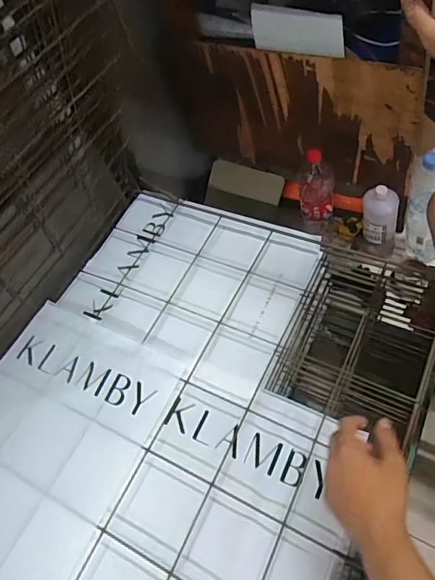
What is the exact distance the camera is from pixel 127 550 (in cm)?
65.2

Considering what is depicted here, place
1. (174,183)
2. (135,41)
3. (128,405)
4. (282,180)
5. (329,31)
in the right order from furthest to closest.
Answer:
(174,183) → (282,180) → (135,41) → (329,31) → (128,405)

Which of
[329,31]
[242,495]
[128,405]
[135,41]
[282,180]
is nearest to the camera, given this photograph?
[242,495]

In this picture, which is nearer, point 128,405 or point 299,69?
point 128,405

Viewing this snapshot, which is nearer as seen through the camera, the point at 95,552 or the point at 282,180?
the point at 95,552

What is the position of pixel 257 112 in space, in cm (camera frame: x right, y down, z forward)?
(9.7, -41.9, 102.5)

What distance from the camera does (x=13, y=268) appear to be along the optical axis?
0.758 metres

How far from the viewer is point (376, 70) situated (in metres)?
0.774

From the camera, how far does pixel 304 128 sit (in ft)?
3.260

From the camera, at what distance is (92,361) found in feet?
2.529

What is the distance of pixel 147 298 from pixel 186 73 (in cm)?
51.5

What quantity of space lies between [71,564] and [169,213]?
0.554 m

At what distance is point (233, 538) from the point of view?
2.058ft

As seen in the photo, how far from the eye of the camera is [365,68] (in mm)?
782

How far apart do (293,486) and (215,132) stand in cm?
82.7

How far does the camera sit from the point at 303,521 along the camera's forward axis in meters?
0.612

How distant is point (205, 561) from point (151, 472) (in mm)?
130

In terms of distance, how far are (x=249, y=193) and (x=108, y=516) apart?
772 millimetres

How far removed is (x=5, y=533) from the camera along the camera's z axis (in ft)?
2.217

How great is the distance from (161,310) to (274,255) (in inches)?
8.35

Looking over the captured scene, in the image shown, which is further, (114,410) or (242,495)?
(114,410)

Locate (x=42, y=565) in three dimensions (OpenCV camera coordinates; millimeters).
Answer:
(-201, 322, 653)

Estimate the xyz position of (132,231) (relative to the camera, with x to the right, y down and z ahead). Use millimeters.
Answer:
(-154, -123, 914)
